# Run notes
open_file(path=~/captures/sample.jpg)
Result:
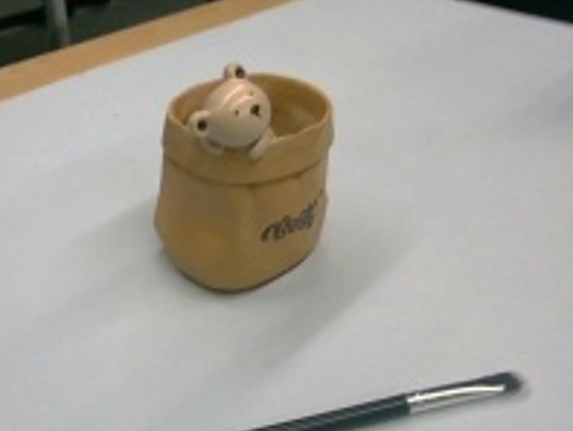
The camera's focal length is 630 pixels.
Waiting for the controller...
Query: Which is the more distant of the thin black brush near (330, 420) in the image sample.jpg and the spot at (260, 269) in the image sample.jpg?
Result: The spot at (260, 269) in the image sample.jpg.
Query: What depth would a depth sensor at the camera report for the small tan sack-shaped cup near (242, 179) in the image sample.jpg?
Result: 0.263 m.
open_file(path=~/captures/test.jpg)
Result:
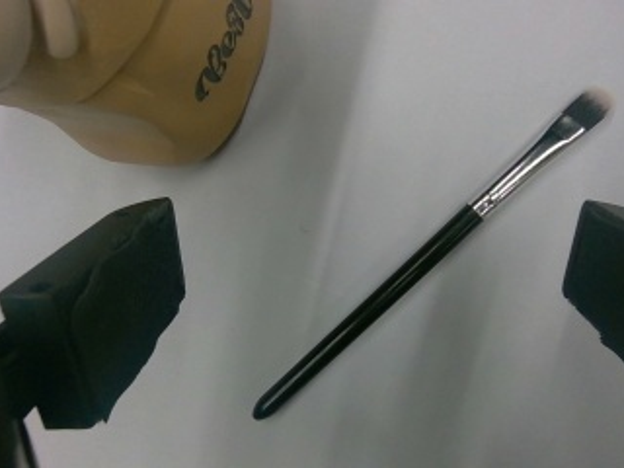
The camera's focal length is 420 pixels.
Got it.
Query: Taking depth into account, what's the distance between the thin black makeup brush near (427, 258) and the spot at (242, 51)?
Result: 0.085 m.
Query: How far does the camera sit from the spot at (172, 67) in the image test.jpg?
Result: 0.104 m.
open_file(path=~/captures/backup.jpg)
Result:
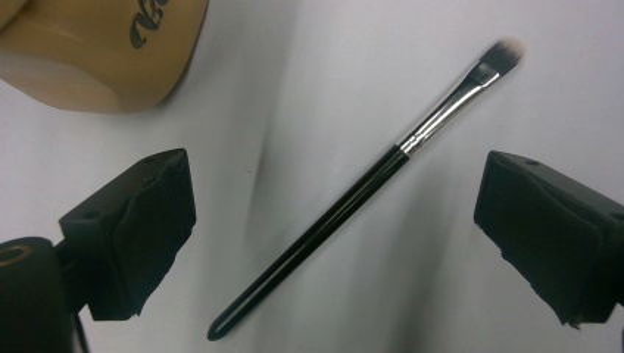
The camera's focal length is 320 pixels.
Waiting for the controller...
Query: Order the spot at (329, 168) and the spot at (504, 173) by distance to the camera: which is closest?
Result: The spot at (504, 173).
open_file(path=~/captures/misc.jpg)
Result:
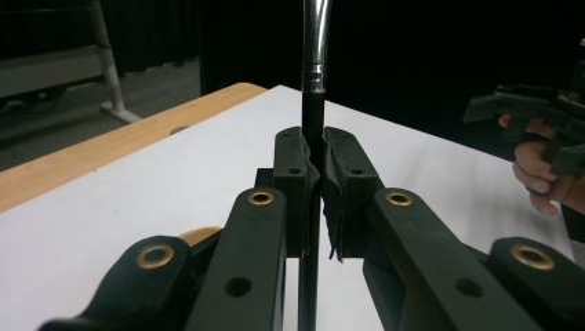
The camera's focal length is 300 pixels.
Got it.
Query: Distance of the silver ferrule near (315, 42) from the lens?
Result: 0.101 m.
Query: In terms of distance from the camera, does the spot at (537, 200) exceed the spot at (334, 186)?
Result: Yes.
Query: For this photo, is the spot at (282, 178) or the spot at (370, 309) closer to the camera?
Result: The spot at (282, 178).
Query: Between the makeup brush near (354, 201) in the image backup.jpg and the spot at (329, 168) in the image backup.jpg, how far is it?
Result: 0.016 m.
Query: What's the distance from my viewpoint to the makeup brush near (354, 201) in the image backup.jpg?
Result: 0.117 m.
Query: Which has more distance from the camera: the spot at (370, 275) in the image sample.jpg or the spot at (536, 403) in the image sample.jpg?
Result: The spot at (370, 275) in the image sample.jpg.
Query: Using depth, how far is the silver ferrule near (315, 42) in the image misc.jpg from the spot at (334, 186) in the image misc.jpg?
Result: 0.050 m.
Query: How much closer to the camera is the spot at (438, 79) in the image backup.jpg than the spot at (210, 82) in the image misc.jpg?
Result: 1.134 m.
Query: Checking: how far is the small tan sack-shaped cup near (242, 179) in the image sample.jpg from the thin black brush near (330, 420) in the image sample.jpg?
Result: 0.099 m.
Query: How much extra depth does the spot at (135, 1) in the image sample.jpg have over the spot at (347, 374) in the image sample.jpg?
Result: 2.124 m.
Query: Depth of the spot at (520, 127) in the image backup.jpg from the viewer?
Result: 0.112 m.
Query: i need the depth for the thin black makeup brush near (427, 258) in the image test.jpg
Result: 0.136 m.
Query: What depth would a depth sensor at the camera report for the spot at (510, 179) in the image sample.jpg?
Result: 0.397 m.
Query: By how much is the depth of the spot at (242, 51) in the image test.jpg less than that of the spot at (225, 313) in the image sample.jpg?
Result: 0.163 m.
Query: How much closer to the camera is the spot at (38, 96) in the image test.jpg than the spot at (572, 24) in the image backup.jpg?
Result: 0.020 m.
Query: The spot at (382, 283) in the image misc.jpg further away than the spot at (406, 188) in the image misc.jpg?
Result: No.
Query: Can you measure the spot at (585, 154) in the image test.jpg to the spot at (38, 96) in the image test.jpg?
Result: 0.146 m.
